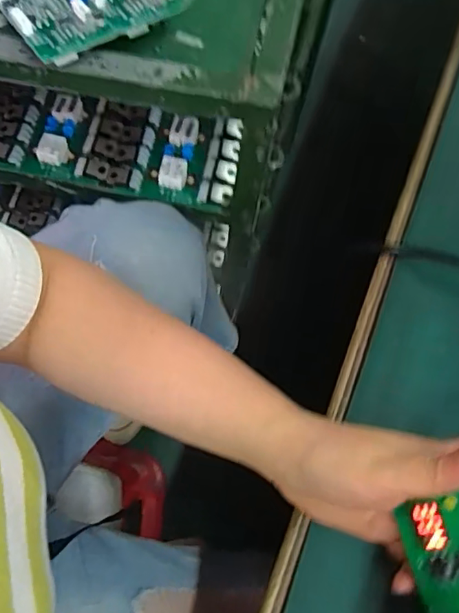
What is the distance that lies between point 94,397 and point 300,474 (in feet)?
0.494

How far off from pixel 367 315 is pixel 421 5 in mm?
1405

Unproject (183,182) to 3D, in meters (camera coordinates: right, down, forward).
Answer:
(-0.042, -0.095, 0.451)

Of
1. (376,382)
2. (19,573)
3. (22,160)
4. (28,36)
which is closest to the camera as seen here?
(19,573)

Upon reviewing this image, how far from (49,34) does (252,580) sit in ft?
1.600

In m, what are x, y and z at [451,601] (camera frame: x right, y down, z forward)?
(0.117, 0.160, 0.271)

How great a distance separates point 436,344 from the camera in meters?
0.382

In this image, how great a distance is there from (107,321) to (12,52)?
0.181m

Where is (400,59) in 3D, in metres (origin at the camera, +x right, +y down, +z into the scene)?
(0.417, -0.595, 1.496)

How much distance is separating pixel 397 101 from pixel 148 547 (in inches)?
53.76

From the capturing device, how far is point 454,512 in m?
0.287

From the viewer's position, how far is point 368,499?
272 mm

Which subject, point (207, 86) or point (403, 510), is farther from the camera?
point (207, 86)

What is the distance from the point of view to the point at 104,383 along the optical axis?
337mm

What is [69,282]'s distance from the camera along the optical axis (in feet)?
1.128

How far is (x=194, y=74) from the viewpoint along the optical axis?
0.348m

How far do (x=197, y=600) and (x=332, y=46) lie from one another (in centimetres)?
149.2

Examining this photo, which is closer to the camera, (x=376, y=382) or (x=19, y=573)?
(x=19, y=573)

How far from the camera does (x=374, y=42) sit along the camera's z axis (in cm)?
153.3

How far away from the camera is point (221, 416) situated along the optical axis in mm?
311

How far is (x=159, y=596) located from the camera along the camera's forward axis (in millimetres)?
455

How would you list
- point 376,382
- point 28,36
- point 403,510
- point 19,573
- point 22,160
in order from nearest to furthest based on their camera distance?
point 19,573, point 403,510, point 28,36, point 376,382, point 22,160

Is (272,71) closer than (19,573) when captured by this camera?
No
